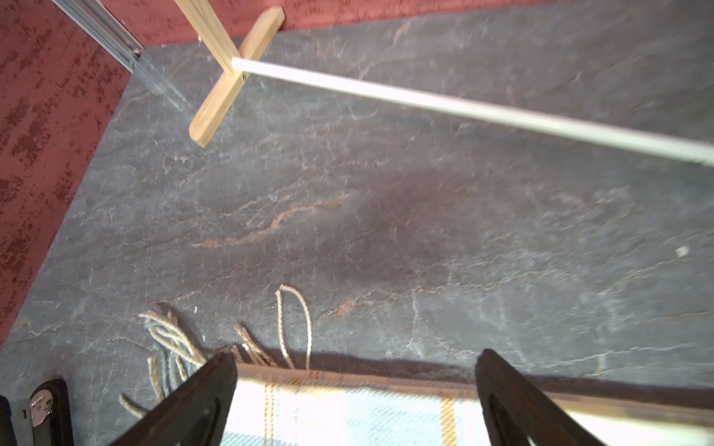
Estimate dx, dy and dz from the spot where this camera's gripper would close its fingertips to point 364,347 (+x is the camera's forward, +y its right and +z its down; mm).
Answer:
(121, 9, 51)

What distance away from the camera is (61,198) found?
1.237ft

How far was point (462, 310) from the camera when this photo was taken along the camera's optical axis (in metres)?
0.211

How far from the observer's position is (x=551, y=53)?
10.73 inches

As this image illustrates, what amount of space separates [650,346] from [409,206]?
0.200 meters

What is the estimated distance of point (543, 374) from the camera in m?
0.188

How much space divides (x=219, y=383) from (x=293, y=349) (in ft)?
0.497

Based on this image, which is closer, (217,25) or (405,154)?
(405,154)

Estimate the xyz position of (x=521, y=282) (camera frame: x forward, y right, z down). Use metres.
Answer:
(0.210, 0.140, 0.048)

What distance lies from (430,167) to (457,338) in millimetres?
151

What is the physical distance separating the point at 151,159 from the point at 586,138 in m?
0.490

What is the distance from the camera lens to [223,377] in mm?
88

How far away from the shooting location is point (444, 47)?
30.2cm

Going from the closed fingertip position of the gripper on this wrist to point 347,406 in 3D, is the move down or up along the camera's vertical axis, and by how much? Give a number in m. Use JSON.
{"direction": "down", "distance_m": 0.077}

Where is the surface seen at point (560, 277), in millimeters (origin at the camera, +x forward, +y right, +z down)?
(205, 170, 43)

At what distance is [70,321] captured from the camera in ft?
0.907

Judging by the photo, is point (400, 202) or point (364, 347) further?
point (400, 202)

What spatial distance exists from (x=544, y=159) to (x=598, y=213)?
0.200ft

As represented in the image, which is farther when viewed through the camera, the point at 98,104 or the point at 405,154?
the point at 98,104

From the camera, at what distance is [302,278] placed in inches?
9.63

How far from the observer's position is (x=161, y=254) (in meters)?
0.282

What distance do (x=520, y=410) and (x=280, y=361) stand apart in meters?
0.203

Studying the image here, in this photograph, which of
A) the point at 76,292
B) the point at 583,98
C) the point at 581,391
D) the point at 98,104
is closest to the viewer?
the point at 581,391

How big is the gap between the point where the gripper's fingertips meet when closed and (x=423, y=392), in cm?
12.0

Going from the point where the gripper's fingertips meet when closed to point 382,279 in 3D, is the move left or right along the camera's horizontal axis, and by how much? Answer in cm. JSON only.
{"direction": "right", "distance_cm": 2.6}

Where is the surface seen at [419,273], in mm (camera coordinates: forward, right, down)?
(227, 59, 44)

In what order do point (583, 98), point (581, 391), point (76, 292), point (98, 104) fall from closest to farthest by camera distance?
point (581, 391), point (583, 98), point (76, 292), point (98, 104)
